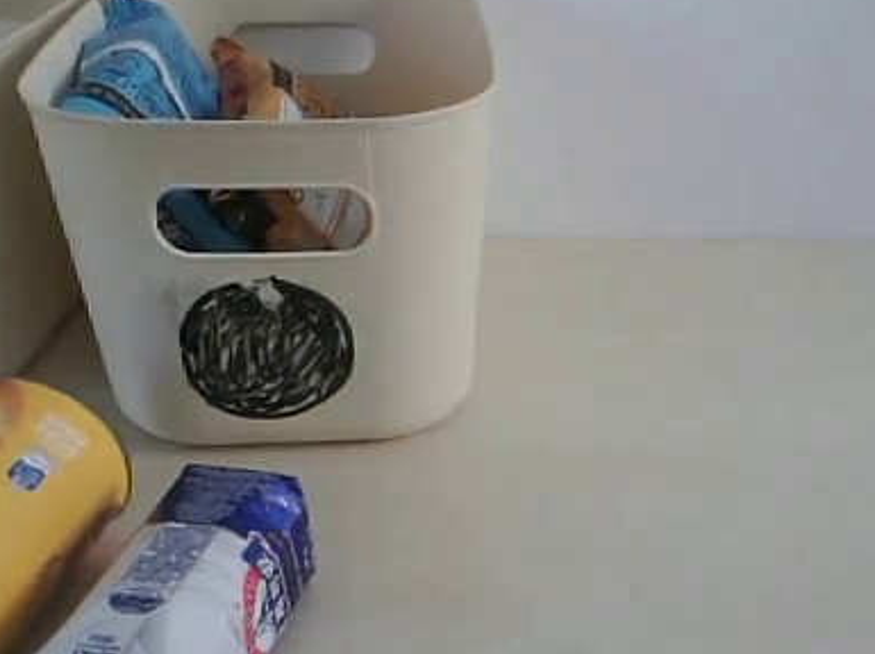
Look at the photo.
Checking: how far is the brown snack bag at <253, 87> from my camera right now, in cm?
Around 52.3 cm.
